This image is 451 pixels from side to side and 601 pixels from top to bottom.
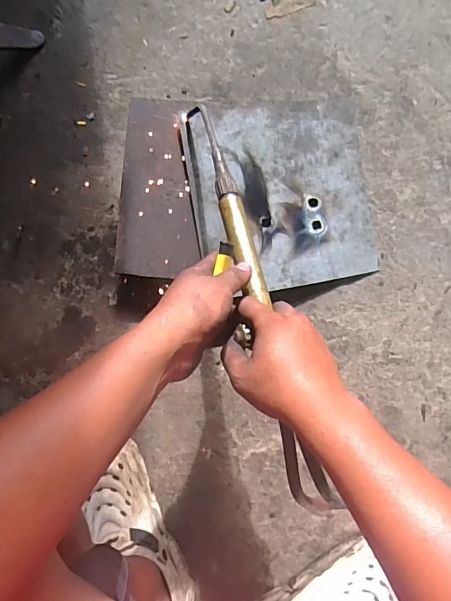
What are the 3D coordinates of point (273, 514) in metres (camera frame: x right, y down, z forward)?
(0.074, 0.328, 0.685)

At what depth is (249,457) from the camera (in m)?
0.69

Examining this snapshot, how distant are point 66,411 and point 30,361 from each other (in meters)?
0.43

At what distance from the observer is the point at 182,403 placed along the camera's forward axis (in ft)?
2.27

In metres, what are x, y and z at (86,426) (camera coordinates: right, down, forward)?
(-0.094, 0.085, 0.302)

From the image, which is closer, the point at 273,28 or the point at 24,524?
the point at 24,524

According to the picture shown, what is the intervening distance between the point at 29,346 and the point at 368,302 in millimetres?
526

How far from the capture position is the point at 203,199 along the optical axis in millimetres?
641

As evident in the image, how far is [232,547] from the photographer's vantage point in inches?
26.87

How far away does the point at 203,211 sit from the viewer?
0.64m

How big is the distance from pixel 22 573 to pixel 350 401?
0.894 feet

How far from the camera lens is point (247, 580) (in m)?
0.68

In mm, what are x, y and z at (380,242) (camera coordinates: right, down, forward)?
(239, -89, 687)

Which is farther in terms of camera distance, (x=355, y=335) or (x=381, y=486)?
(x=355, y=335)

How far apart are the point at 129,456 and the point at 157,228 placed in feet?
1.11

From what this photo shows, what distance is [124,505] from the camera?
61.2 centimetres

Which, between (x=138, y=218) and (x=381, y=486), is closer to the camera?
(x=381, y=486)

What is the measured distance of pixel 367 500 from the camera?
344 millimetres

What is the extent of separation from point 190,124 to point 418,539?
22.05 inches

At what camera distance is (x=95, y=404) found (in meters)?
0.31

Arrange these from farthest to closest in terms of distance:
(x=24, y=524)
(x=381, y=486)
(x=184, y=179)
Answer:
(x=184, y=179)
(x=381, y=486)
(x=24, y=524)

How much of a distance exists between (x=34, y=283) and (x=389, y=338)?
0.56 metres

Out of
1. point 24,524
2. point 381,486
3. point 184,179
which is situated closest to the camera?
point 24,524
